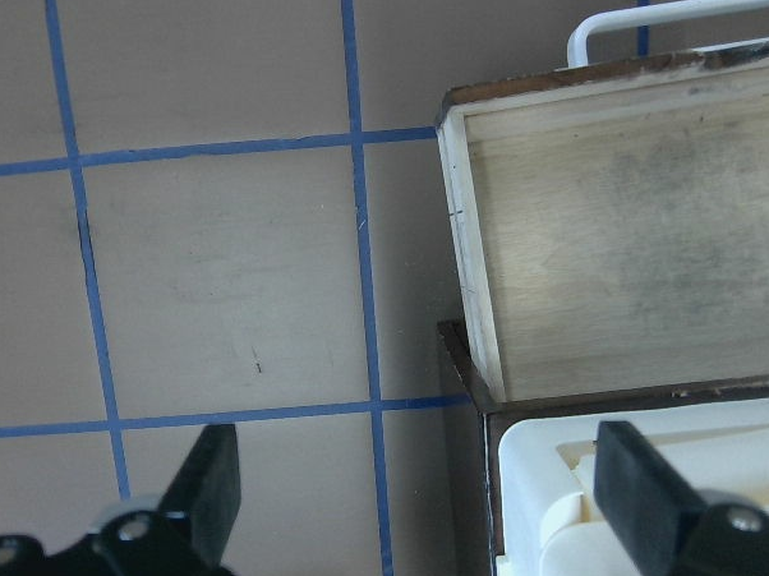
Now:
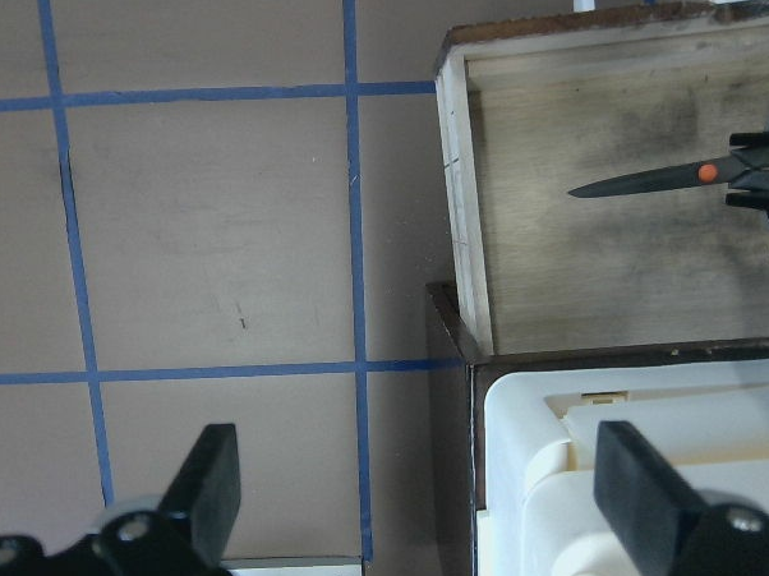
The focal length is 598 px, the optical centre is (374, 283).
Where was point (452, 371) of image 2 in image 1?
[466, 410]
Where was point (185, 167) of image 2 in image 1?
[199, 219]
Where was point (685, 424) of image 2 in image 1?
[695, 470]
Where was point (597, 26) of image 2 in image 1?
[590, 80]
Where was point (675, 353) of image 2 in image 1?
[683, 394]
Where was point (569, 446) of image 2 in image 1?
[582, 498]
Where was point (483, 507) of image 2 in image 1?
[502, 553]
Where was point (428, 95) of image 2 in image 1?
[431, 140]
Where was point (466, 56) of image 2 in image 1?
[466, 113]
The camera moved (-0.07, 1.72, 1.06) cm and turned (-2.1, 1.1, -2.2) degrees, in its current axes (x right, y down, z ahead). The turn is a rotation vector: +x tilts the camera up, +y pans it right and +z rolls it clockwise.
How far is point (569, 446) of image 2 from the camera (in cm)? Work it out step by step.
Match in image 1: (582, 498)
Lens distortion: small
Corrected for the turn = (582, 498) rotated by (2.1, -1.1, 2.2) degrees = (559, 480)
Disparity in y = 480 - 446 = 34 px
Pixels from centre = 480 - 283 = 197 px
Depth = (focal length * move down - pixels from centre * move ahead) / disparity = (598 * 1.72 - 197 * 1.06) / 34 = (1028.56 - 208.82) / 34 = 819.74 / 34 = 24.1 cm
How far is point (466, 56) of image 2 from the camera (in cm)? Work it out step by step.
Match in image 1: (466, 113)
Lens distortion: small
Corrected for the turn = (466, 113) rotated by (2.1, -1.1, 2.2) degrees = (462, 93)
Disparity in y = 93 - 56 = 37 px
Pixels from centre = 93 - 283 = -190 px
Depth = (focal length * move down - pixels from centre * move ahead) / disparity = (598 * 1.72 - (-190) * 1.06) / 37 = (1028.56 - (-201.4)) / 37 = 1229.96 / 37 = 33.2 cm
